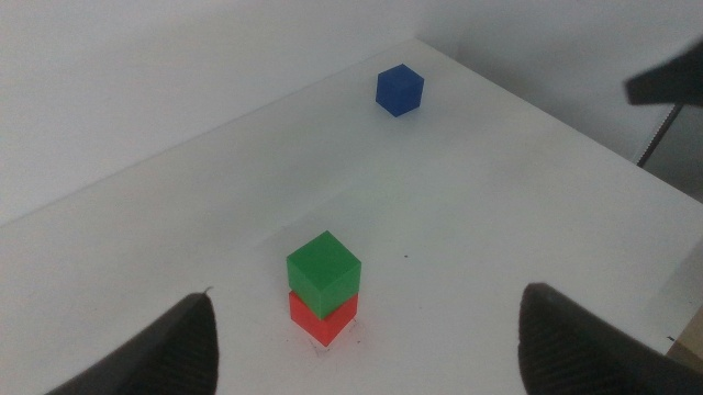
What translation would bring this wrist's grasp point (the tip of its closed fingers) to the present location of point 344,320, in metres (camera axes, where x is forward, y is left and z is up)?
(0.389, 0.017, -0.095)

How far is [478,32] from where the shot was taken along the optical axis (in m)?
1.01

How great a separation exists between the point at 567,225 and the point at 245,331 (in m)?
0.40

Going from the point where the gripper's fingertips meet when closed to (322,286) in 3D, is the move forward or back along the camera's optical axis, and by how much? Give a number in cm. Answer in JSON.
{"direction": "forward", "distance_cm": 31.8}

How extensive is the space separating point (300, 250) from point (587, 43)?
0.66 metres

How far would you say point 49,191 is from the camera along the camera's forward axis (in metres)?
0.62

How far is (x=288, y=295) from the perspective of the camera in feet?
1.62

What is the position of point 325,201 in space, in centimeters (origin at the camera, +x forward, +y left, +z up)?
(63.2, 4.0, -0.2)

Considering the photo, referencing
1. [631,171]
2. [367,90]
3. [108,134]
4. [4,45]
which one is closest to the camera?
[4,45]

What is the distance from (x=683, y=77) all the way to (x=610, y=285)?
285mm

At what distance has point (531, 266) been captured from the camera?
574 millimetres

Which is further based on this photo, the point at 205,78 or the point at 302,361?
the point at 205,78

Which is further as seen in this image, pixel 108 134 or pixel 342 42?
pixel 342 42

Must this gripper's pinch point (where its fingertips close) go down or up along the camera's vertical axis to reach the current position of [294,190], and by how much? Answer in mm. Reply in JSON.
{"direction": "up", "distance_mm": 41}

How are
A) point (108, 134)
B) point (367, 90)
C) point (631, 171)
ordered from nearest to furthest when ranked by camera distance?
point (108, 134), point (631, 171), point (367, 90)

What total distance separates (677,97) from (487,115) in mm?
392

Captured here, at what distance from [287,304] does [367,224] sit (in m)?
0.14

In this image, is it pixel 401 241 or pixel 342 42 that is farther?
pixel 342 42

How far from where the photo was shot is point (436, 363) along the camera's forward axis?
0.50 meters

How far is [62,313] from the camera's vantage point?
1.733 feet

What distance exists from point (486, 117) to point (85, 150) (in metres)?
0.55

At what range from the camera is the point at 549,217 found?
2.035 feet

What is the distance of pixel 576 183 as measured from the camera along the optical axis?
65.7 cm

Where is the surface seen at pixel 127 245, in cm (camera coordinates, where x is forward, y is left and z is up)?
(58.7, 26.9, -5.3)

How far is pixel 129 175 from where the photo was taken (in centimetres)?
66.2

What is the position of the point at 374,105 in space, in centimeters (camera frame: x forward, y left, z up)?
(75.9, -2.6, 14.4)

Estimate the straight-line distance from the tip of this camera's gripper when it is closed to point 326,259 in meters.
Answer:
0.34
